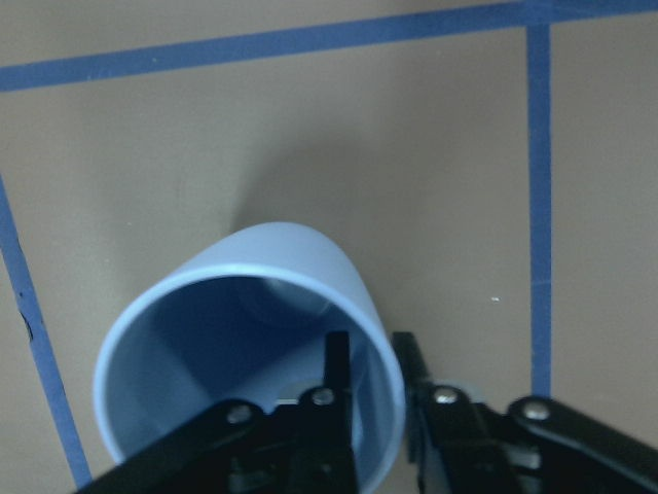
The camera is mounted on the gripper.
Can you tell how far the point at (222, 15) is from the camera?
About 19.3 cm
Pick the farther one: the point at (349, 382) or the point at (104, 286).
The point at (104, 286)
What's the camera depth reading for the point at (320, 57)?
About 19.8 cm
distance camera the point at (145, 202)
About 21.3 cm
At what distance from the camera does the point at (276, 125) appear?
About 20.5 cm
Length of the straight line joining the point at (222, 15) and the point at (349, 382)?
About 15.3 cm
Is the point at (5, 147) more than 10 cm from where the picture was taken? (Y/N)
Y
